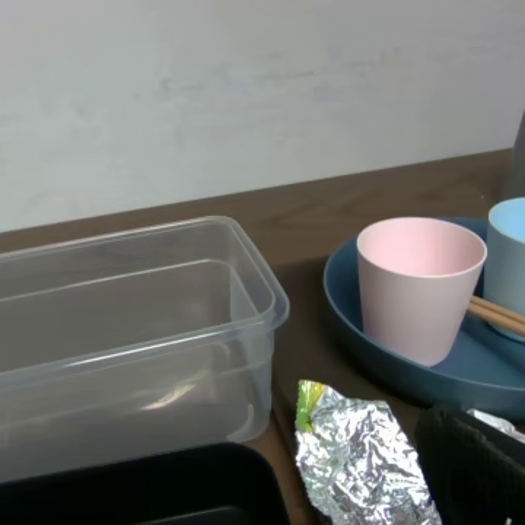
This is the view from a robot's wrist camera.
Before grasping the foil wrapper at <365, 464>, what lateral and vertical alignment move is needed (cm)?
8.4 cm right and 12.4 cm down, then it's aligned.
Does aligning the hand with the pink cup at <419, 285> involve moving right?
yes
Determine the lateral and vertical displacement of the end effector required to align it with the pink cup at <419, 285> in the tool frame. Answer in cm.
To line the gripper up with the pink cup at <419, 285> in its own frame, it should move 12.5 cm right and 5.8 cm down.
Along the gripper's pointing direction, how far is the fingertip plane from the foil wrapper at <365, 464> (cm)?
9.9 cm more.
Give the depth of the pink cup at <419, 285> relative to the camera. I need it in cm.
It's about 27.0 cm away.
